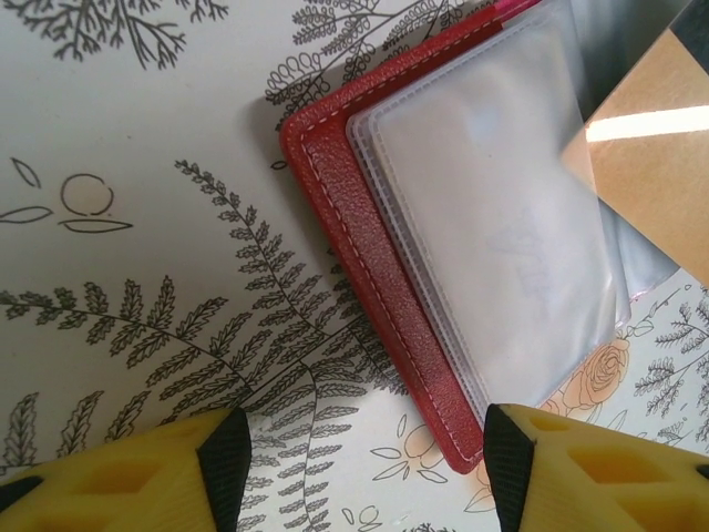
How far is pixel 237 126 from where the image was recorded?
0.080 m

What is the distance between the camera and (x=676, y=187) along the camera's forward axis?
11.5 cm

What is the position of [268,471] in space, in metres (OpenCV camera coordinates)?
(-0.021, 0.048, 0.101)

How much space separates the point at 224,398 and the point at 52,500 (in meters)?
0.036

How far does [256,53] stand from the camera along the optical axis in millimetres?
78

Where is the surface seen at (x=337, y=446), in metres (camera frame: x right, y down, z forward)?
(-0.005, 0.045, 0.108)

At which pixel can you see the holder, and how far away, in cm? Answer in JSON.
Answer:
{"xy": [377, 289], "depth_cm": 9.4}

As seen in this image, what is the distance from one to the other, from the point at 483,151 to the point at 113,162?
7.3 cm

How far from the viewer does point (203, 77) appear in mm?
75

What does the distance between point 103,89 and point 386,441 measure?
0.101 metres

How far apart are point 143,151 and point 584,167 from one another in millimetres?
101

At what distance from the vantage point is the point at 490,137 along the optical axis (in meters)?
0.094

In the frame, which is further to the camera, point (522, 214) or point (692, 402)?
point (692, 402)

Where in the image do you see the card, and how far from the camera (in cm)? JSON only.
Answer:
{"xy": [654, 166], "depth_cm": 11.1}

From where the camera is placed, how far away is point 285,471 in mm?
103

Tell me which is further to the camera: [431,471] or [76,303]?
[431,471]

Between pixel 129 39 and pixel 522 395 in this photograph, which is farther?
pixel 522 395

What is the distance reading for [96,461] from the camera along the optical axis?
0.067 metres

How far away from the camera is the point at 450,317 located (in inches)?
4.03
